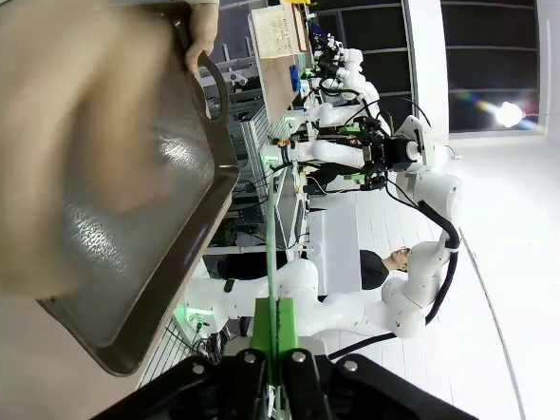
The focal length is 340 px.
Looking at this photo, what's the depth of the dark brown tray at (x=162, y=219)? The camera is 0.41 m from the dark brown tray at (x=162, y=219).
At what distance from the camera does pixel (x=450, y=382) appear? It's roughly 2.23 m from the lens.
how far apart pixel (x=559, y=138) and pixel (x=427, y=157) 5.50 m or so.
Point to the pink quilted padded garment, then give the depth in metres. There isn't a pink quilted padded garment in this view.
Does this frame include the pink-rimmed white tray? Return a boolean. false
